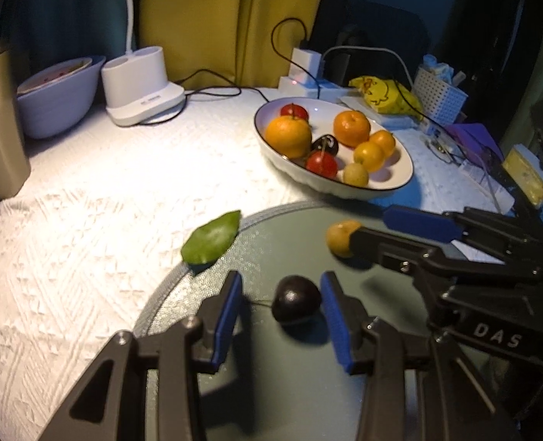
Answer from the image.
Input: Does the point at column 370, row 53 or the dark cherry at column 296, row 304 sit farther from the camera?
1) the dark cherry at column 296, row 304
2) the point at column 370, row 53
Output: 2
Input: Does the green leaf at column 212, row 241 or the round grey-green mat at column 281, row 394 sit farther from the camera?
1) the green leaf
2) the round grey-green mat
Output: 1
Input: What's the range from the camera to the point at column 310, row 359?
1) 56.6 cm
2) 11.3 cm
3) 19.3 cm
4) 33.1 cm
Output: 2
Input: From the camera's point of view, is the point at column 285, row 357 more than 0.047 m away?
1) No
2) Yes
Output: 2
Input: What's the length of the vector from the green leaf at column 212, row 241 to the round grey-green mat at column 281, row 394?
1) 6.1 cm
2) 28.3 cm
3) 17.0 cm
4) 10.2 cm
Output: 4
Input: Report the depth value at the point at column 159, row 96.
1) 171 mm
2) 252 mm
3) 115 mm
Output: 2
